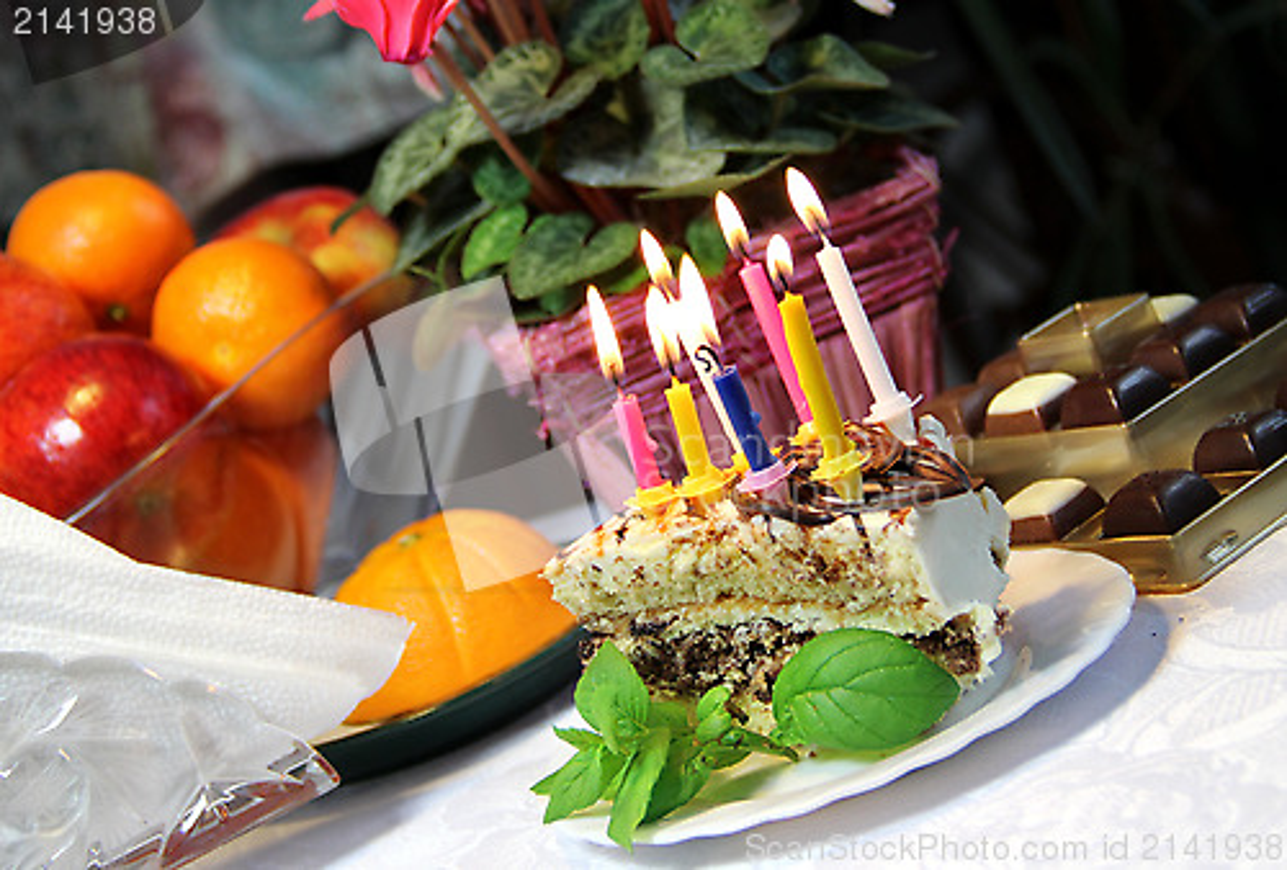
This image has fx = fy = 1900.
narrower than 31 millimeters, the birthday cake slice at [794, 575]?
No.
What is the maximum extent of the white ceramic plate at [1018, 680]?
160 millimeters.
Quick one: the wicker basket at [884, 292] or the lit candle at [853, 312], which is bigger?
The wicker basket.
width of the lit candle at [853, 312]?
6 millimeters.
What's the span of the green leaf garnish at [714, 737] along its longest direction?
110 millimeters.
Which of the glass fruit bowl at [369, 487] and the green leaf garnish at [714, 737] is at the greater distance from the camera?
The glass fruit bowl.
